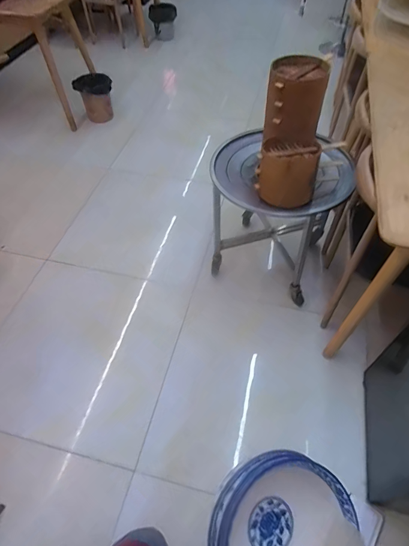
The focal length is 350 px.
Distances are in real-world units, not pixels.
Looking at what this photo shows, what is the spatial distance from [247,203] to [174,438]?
0.892 m

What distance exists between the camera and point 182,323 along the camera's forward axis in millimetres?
1484

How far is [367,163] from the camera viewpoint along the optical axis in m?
1.089

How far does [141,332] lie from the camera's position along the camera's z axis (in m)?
1.539

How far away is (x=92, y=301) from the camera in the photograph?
1664mm

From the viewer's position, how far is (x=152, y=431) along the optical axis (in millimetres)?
1269

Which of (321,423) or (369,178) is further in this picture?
(321,423)

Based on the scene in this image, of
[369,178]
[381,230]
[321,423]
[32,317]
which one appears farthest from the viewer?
[32,317]

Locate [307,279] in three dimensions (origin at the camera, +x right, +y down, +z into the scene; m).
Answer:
(0.499, 0.031, 1.689)

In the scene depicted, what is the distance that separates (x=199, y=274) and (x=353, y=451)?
914 mm

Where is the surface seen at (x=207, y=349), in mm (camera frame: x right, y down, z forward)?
(13, 312, 1421)

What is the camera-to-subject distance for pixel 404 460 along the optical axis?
1109mm

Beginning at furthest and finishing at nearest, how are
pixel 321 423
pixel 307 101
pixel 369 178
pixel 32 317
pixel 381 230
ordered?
1. pixel 32 317
2. pixel 321 423
3. pixel 307 101
4. pixel 369 178
5. pixel 381 230

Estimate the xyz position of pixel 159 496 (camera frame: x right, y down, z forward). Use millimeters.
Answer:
(-150, 751, 1170)

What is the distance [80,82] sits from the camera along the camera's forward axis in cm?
218.3

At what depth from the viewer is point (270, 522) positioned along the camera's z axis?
0.400 meters

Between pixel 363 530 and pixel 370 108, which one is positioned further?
pixel 370 108

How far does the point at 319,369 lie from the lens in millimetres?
1376

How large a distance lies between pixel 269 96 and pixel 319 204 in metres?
0.403

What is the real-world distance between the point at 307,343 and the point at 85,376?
1.049m

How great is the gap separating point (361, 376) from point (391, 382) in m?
0.102

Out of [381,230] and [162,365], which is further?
[162,365]

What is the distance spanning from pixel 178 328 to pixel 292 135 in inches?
34.28
